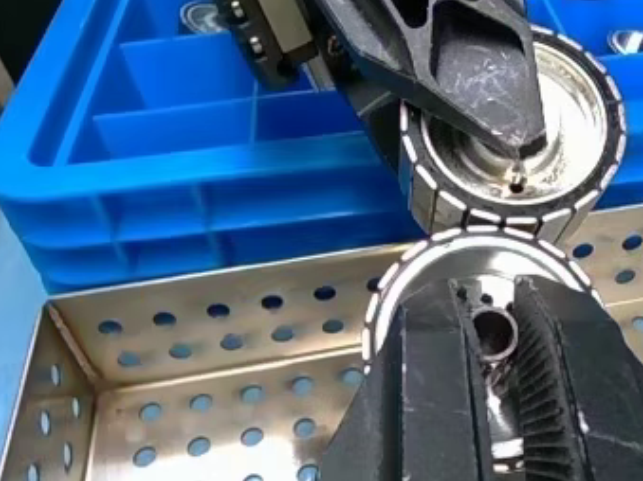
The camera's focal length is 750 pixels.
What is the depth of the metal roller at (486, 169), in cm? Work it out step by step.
True size ≈ 3.7 cm
Opposite edges: (412, 213), (619, 93)
Size in the image = √((619 - 412)² + (213 - 93)²) = 239 px
Depth = focal length × true size / size in the image = 750 × 3.7 / 239 = 11.6 cm
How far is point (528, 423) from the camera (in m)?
0.085
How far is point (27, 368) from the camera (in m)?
0.176
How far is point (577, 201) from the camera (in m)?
0.107
